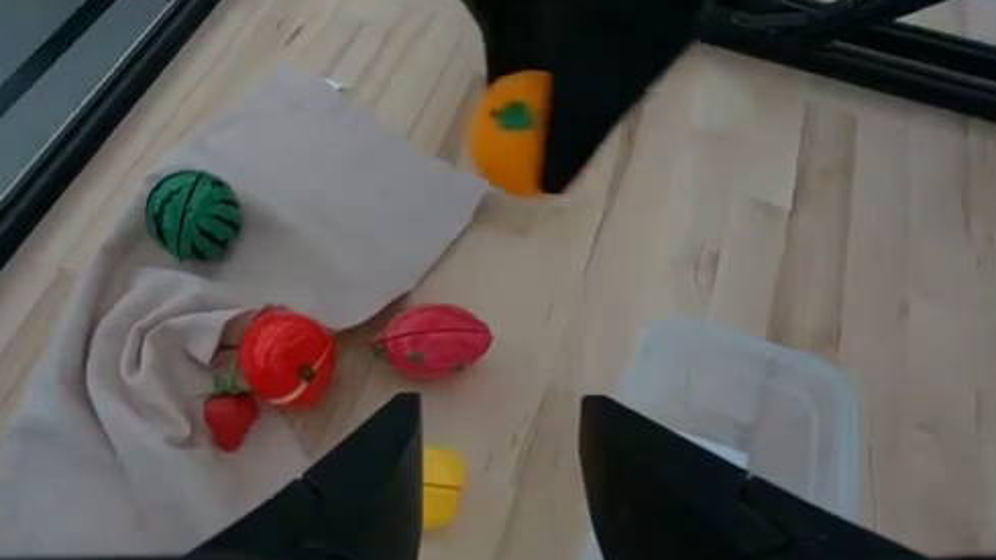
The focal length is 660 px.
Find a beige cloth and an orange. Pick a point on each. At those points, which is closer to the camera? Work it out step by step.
Beige cloth: at (300, 212), depth ≈ 48.4 cm
Orange: at (512, 133), depth ≈ 25.4 cm
Depths: 25.4 < 48.4
Closer to the camera: orange
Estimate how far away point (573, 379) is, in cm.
44.2
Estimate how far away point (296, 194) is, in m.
0.496
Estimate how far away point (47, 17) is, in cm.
181.2
